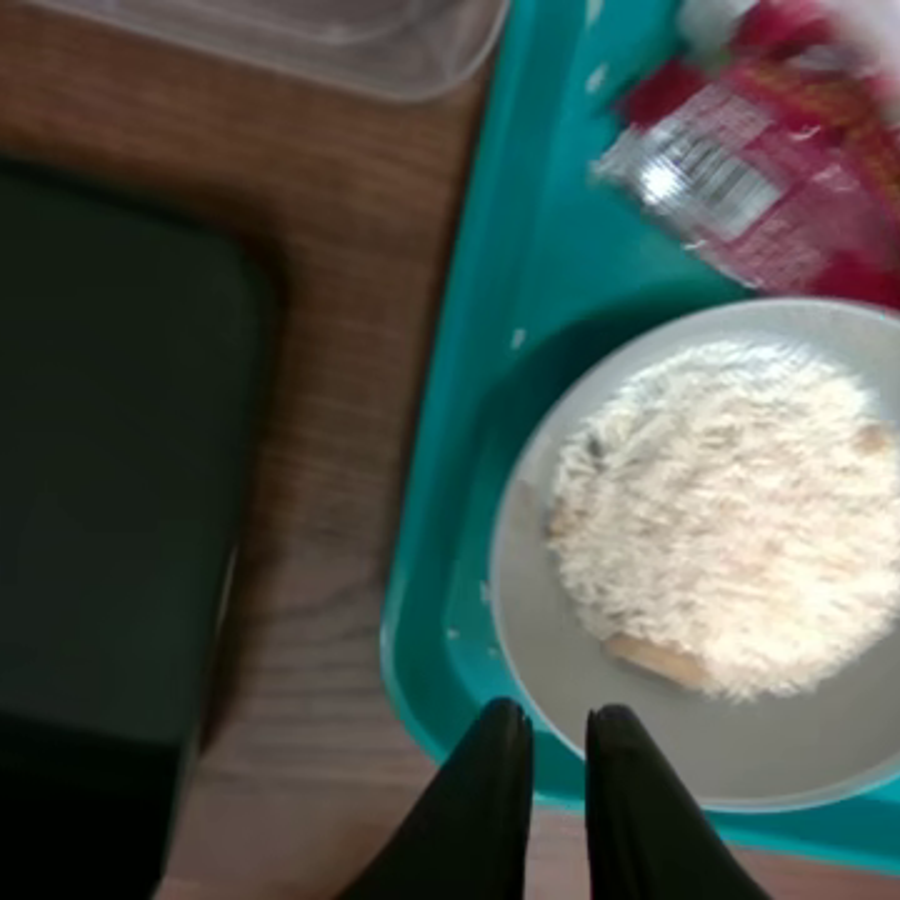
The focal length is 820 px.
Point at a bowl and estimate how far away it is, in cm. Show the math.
Pixel: (773, 753)
Edge pixels: (771, 301), (771, 811)
Span in the image = 811 - 301 = 510 px
True span ≈ 12.4 cm
Depth = focal length * true span / span in the image = 820 * 12.4 / 510 = 19.9 cm
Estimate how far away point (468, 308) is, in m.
0.190
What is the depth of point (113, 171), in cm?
19.4
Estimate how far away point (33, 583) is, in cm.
21.9
